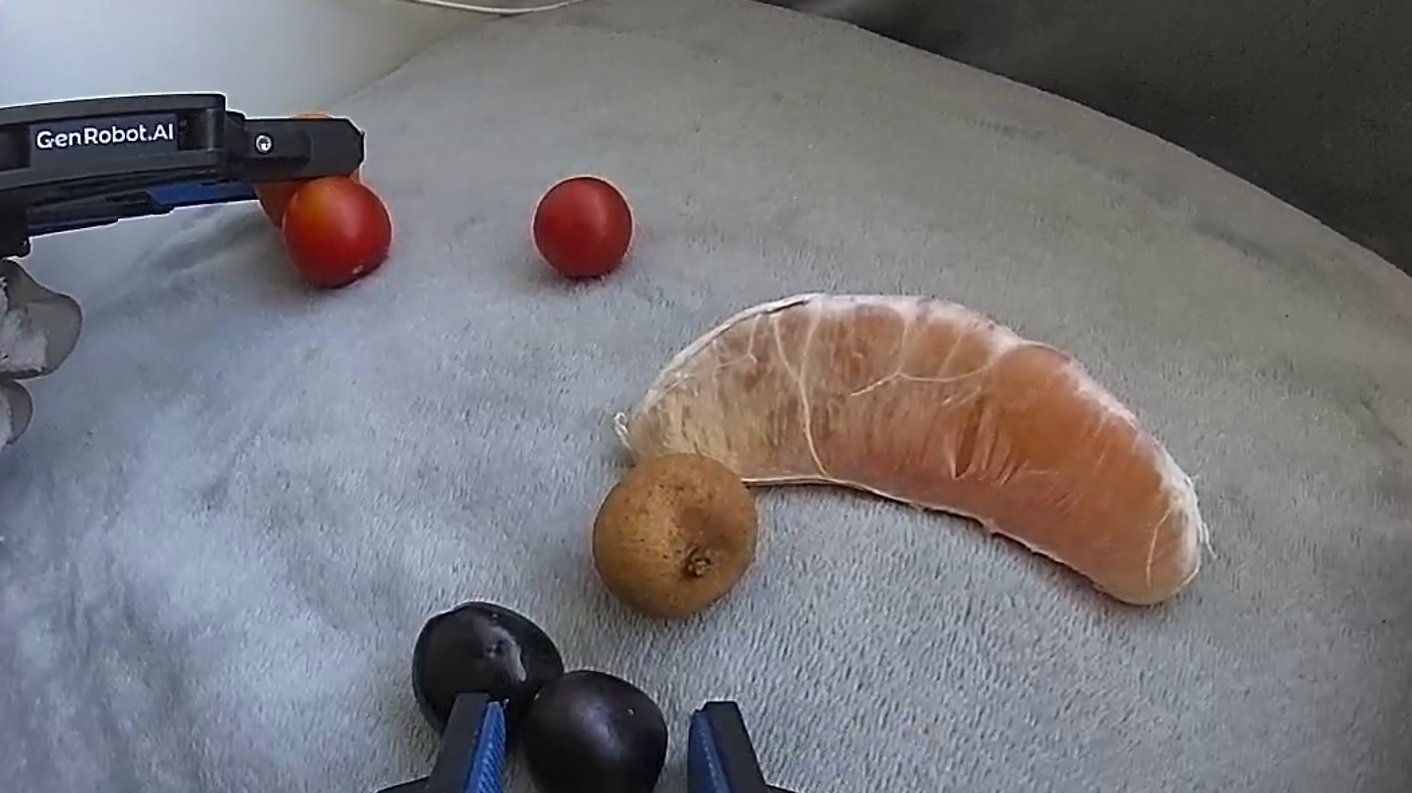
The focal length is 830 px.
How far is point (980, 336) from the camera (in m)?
0.132
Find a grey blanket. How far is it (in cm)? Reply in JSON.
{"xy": [159, 699], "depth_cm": 15.6}
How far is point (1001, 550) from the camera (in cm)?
13.3
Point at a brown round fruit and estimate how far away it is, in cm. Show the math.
Location: (681, 518)
Edge pixels: (615, 595), (735, 475)
Span in the image = sqrt((735 - 615)^2 + (595 - 475)^2) = 170 px
Real span: about 2.8 cm
Distance from the camera = focal length * real span / span in the image = 830 * 2.8 / 170 = 13.7 cm
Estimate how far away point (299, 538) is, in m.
0.173
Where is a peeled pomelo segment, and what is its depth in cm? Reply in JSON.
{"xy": [918, 403], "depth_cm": 13.9}
